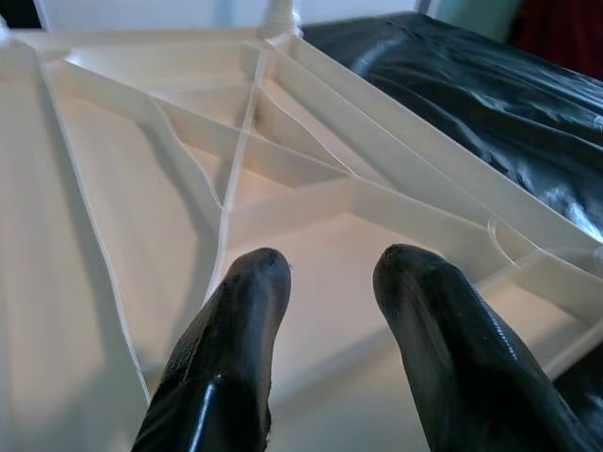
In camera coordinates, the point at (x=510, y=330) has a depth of 63 millimeters.
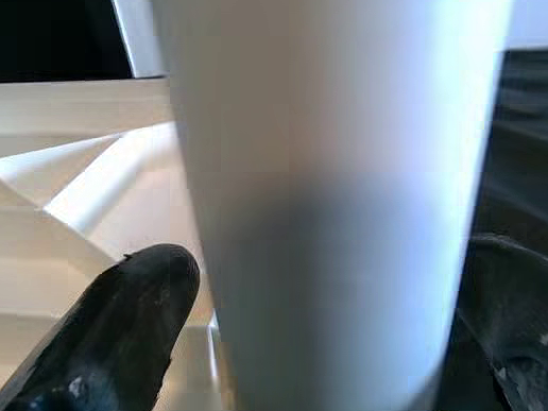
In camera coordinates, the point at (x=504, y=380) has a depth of 73 millimeters.
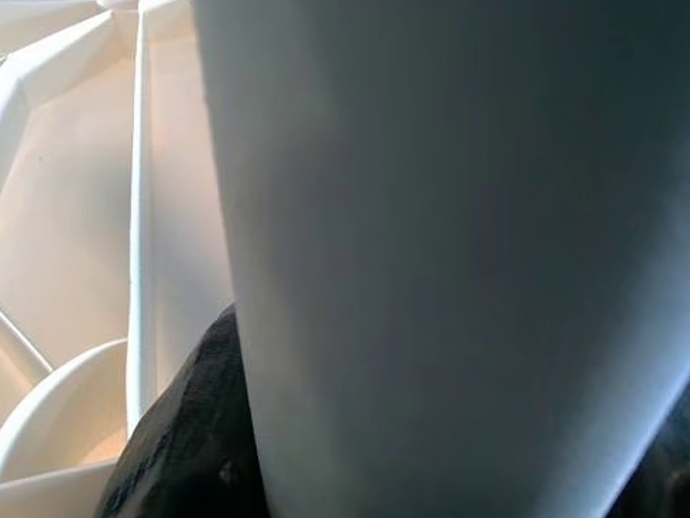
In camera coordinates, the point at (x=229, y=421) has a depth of 61 millimeters.
